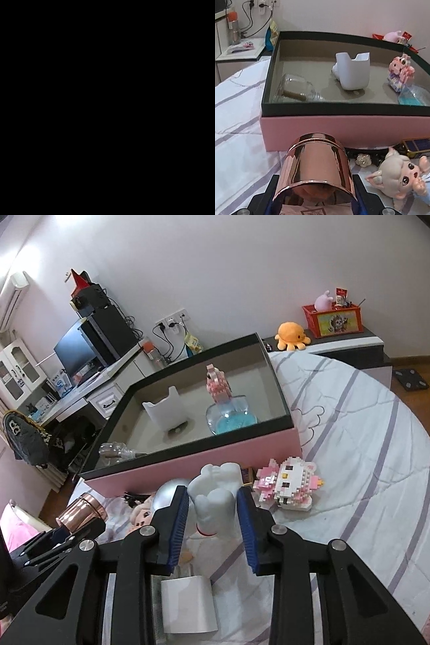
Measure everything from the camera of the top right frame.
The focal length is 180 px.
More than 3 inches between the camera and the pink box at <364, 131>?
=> yes
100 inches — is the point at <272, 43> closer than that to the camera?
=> yes
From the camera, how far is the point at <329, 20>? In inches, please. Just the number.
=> 48.9
